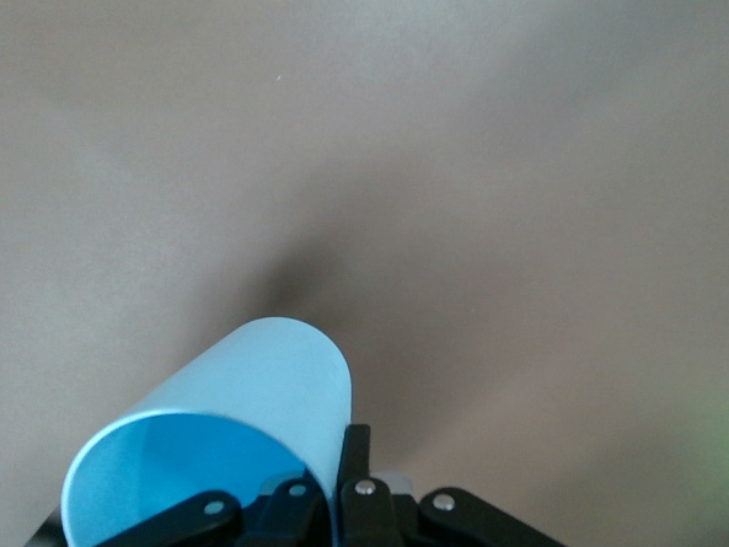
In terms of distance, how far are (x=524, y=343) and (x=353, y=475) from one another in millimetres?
389

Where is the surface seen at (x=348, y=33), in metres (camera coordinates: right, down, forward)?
(-0.013, -0.193, 0.381)

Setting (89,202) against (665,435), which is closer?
(89,202)

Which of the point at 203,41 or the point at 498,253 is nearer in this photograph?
the point at 203,41

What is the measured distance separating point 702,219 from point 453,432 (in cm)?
32.4

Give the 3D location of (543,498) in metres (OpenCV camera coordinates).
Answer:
(0.210, 0.263, 0.547)

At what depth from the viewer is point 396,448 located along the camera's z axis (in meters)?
0.526

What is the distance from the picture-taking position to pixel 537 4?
0.370m

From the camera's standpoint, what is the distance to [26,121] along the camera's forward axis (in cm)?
40.8

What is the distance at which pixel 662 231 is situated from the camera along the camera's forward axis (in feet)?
1.424

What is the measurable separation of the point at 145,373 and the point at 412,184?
333 millimetres

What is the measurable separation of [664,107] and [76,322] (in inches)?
22.79

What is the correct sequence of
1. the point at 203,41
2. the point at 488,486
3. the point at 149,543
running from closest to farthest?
the point at 149,543, the point at 203,41, the point at 488,486

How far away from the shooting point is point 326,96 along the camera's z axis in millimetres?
398

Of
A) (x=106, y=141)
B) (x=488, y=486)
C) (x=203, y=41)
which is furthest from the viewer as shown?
(x=488, y=486)

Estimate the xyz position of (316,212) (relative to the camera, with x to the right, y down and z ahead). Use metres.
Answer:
(-0.043, -0.056, 0.434)

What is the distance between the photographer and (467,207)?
43.0 cm

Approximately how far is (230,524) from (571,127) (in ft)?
1.328

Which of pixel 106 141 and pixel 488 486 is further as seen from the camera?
pixel 488 486

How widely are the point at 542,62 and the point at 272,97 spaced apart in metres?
0.226

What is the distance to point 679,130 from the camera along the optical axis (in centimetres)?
40.2

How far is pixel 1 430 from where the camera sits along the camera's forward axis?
1.726ft

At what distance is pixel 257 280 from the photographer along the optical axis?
0.459 metres
